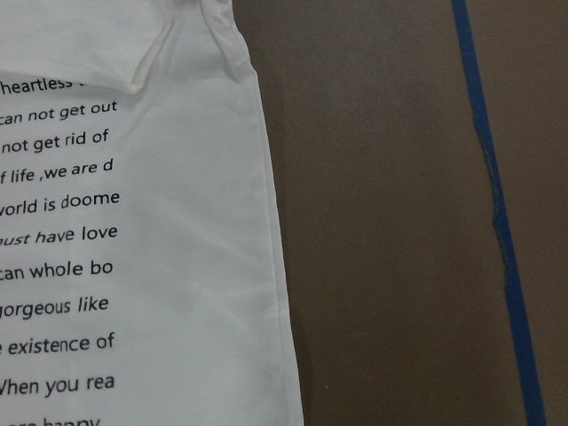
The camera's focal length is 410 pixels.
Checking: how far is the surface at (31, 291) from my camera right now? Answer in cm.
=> I'd say 25.1 cm.
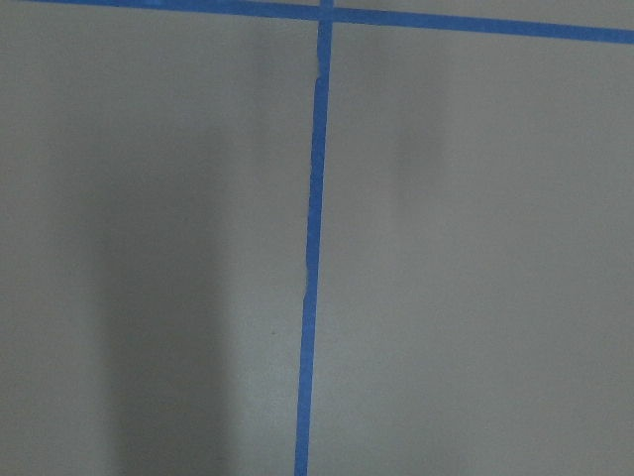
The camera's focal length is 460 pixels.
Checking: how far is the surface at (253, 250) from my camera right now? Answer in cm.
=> I'd say 33.6 cm.
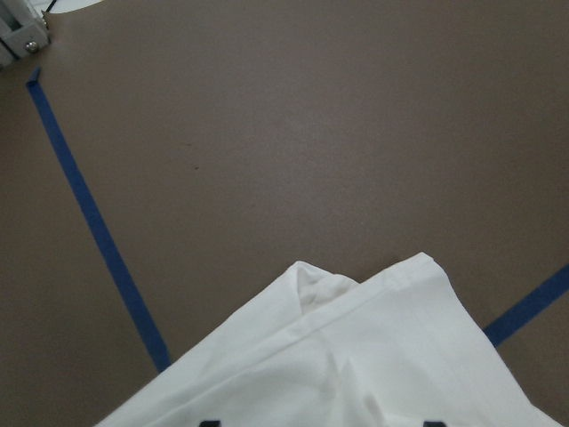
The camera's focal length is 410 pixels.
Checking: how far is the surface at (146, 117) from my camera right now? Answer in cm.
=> I'd say 30.6 cm.
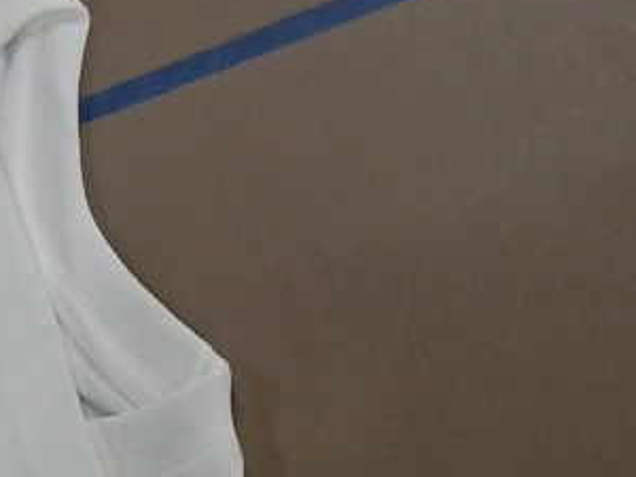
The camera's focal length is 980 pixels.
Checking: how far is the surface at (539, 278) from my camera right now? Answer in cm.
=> I'd say 27.2 cm.
